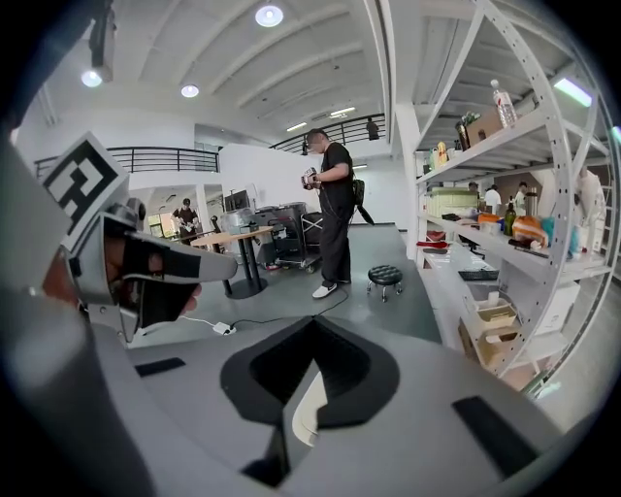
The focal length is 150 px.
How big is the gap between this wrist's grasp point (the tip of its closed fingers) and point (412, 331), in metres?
1.185

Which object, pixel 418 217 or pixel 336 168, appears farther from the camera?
pixel 418 217

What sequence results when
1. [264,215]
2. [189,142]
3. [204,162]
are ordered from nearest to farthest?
1. [264,215]
2. [189,142]
3. [204,162]

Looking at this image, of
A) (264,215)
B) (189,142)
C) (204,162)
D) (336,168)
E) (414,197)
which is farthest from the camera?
(204,162)

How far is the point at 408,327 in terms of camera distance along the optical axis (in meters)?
0.872

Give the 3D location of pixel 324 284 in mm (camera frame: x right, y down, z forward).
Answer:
(150, 433, 1506)

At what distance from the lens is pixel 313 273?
2026mm

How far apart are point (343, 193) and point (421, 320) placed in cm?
122.5

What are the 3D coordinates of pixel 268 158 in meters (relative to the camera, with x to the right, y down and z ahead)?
(-1.121, -2.272, 3.514)

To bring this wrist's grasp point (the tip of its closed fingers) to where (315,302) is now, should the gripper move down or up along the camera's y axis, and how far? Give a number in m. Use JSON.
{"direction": "down", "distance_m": 0.521}

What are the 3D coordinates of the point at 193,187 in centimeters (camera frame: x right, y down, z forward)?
(-422.2, -202.6, 428.8)

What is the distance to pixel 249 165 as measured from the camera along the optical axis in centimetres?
383.4

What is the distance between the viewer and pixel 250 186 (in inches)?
145.81

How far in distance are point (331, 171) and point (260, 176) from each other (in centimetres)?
327.4

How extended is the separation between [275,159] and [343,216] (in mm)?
3145

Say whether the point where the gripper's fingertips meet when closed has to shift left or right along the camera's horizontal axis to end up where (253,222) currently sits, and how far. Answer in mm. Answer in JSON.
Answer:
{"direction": "left", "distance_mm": 717}

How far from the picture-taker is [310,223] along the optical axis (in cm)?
265.2

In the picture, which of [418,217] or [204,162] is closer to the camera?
[418,217]

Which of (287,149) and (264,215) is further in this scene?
(287,149)

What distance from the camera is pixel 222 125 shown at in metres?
4.309

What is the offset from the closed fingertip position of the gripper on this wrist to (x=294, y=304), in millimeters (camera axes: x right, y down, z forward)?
(-151, 549, 1284)

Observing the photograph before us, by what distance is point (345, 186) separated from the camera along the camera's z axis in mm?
1220

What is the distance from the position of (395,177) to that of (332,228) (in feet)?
14.594

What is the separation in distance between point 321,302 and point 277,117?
7.939 metres

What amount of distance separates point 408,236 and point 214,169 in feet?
21.646

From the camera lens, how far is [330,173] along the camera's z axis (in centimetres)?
116.4

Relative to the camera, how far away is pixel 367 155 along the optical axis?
11.716ft
